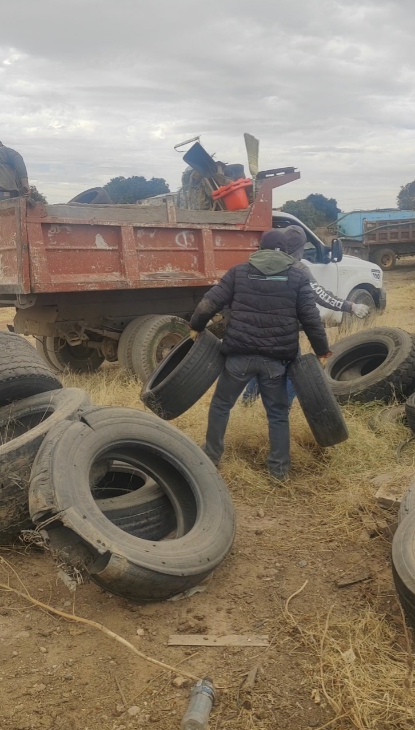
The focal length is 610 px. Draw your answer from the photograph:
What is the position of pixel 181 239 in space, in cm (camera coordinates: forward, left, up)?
(732, 31, 151)

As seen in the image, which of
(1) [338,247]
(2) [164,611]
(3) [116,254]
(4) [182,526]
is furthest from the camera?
(1) [338,247]

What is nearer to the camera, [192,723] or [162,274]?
[192,723]

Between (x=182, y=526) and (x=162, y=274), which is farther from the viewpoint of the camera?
(x=162, y=274)

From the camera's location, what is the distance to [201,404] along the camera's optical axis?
6.30 m

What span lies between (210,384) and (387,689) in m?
2.74

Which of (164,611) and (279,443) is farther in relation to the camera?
(279,443)

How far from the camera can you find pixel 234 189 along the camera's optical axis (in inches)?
327

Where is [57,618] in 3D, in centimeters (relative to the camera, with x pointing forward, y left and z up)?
(284, 70, -118)

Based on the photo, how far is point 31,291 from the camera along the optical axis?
6.06 m

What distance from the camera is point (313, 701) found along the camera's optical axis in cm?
230

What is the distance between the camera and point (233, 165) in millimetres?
8719

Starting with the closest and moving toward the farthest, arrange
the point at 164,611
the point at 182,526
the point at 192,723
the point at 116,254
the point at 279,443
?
the point at 192,723 → the point at 164,611 → the point at 182,526 → the point at 279,443 → the point at 116,254

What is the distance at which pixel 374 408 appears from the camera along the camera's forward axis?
19.1ft

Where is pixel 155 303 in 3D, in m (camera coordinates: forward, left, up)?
(7.67, 0.65, 0.77)

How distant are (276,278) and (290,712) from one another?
295cm

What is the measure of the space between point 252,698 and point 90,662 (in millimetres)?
688

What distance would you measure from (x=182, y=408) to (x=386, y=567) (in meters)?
2.01

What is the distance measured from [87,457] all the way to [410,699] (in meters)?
1.84

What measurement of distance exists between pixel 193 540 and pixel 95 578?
624 millimetres

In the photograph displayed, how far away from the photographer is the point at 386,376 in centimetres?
581

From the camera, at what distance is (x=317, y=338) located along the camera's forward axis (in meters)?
4.60

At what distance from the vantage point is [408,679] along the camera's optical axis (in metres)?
2.26
